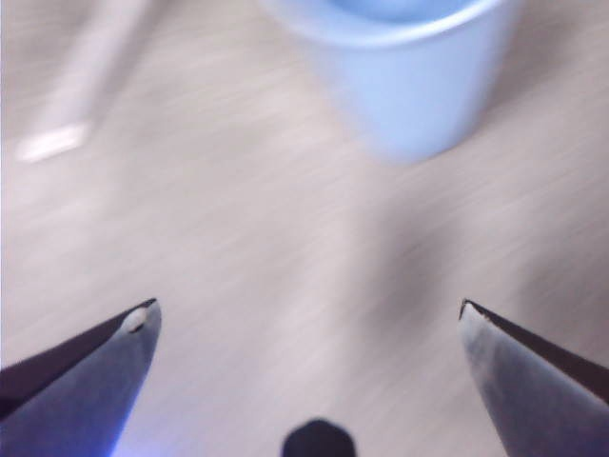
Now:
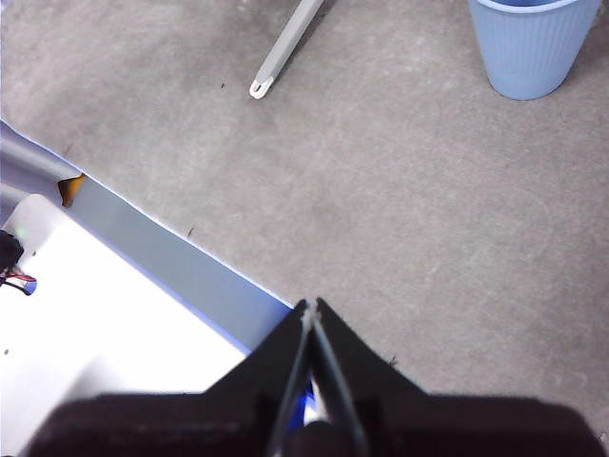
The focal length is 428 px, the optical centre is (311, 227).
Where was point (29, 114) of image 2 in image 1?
out of view
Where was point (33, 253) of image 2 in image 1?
out of view
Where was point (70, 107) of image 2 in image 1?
out of view
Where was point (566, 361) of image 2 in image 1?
out of view
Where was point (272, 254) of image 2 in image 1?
hidden
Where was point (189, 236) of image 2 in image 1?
out of view
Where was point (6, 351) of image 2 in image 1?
out of view
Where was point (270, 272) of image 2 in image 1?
hidden
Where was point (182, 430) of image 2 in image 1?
on the gripper
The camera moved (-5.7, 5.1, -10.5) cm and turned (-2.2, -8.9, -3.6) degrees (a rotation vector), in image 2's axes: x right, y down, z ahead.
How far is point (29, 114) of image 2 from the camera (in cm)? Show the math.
In image 1: out of view, so can't triangulate
Estimated depth ≈ 56.1 cm
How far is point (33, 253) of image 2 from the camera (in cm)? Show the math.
In image 1: out of view, so can't triangulate
Estimated depth ≈ 47.7 cm
